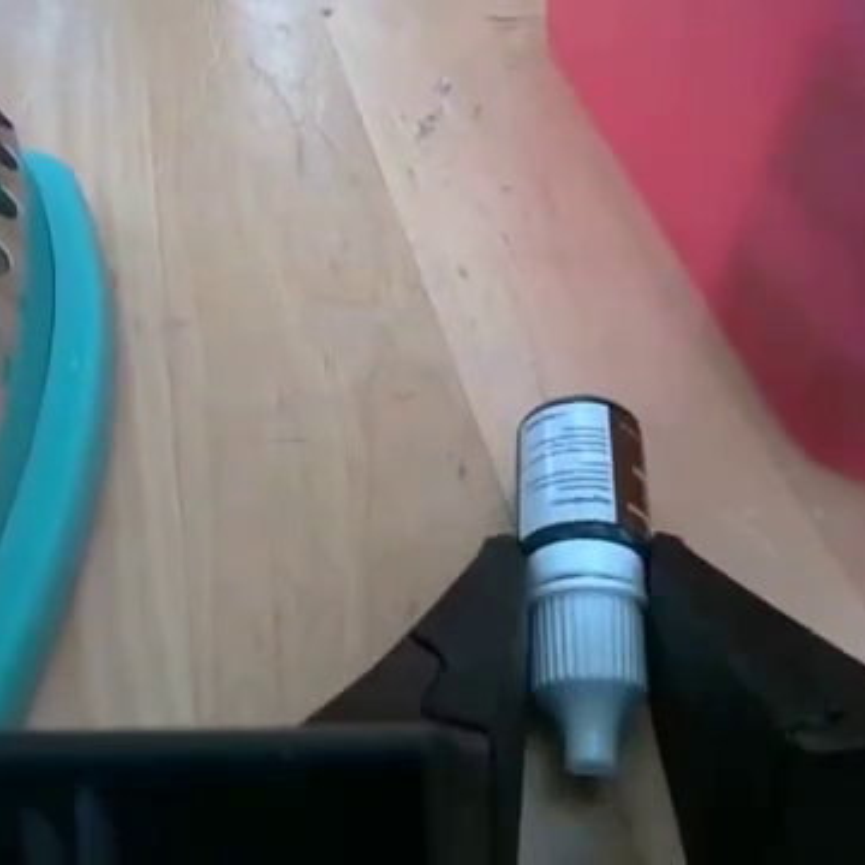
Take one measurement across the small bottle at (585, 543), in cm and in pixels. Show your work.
Actual span: about 4.7 cm
Edge pixels: (577, 397), (598, 776)
Span in pixels = sqrt((598 - 577)^2 + (776 - 397)^2) = 380 px
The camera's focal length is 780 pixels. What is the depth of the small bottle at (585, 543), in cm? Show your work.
Distance from the camera = focal length * actual span / span in pixels = 780 * 4.7 / 380 = 9.6 cm
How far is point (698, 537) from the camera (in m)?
0.105
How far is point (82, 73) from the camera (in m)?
0.135
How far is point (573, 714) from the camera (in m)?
0.084
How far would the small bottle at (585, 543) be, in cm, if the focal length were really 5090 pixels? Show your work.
Distance from the camera = focal length * actual span / span in pixels = 5090 * 4.7 / 380 = 63.0 cm
